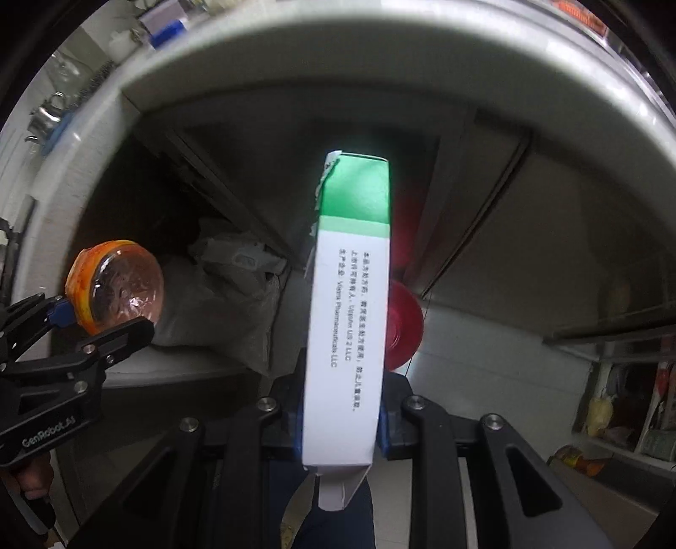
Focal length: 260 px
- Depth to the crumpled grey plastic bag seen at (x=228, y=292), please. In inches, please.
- 25.1 inches
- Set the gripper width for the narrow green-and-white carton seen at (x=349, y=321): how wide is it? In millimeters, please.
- 24 millimeters
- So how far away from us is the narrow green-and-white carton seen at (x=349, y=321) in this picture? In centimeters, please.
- 7.8 centimeters
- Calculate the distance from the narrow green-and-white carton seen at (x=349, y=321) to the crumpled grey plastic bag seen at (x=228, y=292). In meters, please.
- 0.635 meters
